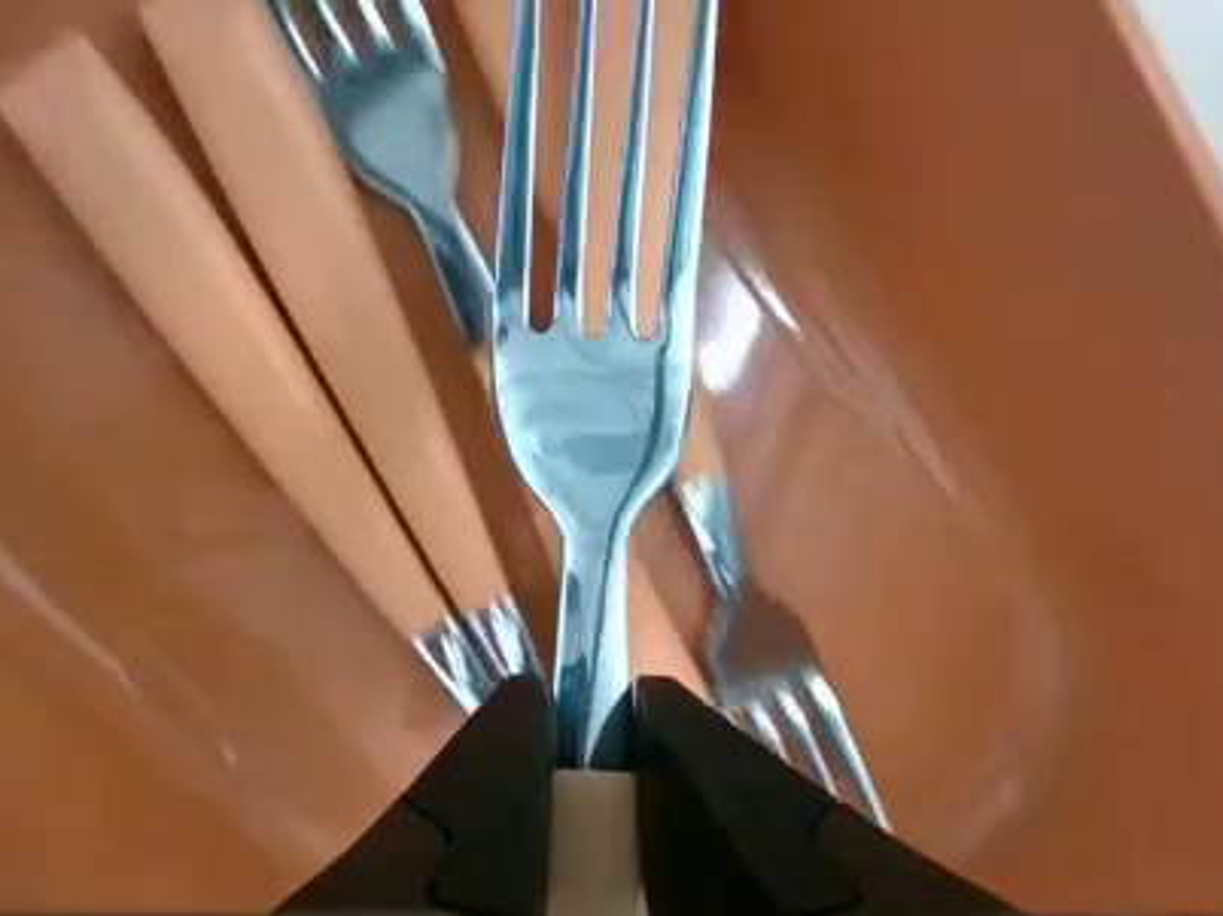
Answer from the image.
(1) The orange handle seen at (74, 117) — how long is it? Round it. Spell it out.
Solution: eleven centimetres
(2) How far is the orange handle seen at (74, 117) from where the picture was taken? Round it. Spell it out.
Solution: fifteen centimetres
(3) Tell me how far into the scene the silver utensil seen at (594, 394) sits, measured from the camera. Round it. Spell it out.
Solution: eleven centimetres
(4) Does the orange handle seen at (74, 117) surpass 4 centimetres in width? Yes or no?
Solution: no
